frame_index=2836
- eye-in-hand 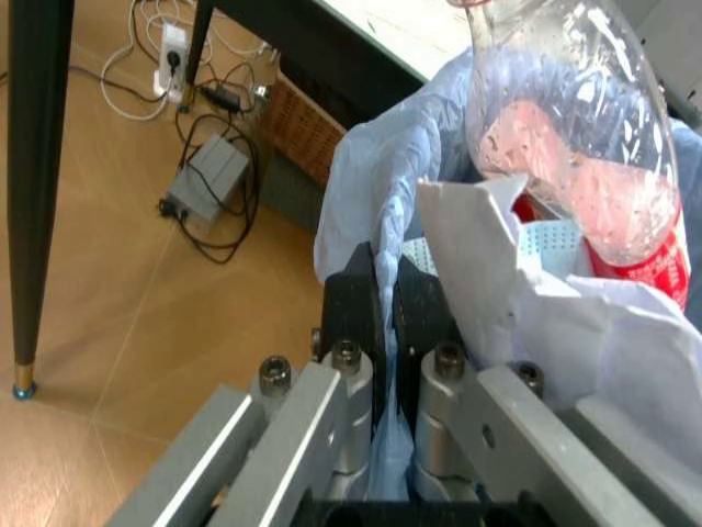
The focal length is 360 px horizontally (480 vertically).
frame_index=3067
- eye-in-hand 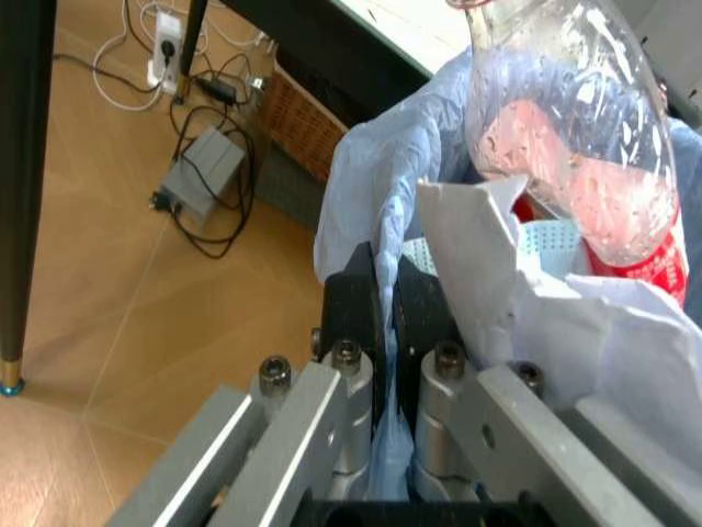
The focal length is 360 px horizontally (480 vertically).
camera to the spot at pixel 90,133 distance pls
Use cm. 94.7 centimeters.
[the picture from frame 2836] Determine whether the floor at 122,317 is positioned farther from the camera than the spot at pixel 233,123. No.
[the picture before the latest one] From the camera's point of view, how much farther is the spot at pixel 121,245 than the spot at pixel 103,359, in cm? 12.1 centimeters.
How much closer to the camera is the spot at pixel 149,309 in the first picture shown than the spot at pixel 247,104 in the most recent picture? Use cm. 43.6 centimeters.
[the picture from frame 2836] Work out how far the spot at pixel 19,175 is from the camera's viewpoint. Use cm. 40.8 centimeters.
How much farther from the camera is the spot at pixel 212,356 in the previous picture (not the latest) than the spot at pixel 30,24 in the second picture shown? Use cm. 54.4 centimeters.
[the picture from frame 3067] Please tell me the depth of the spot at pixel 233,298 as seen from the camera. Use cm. 94.4 centimeters.
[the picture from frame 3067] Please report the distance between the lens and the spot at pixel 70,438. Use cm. 66.4 centimeters.
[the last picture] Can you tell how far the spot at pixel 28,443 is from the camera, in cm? 63.4 centimeters.
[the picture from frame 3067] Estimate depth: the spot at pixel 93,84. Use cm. 101.4 centimeters.
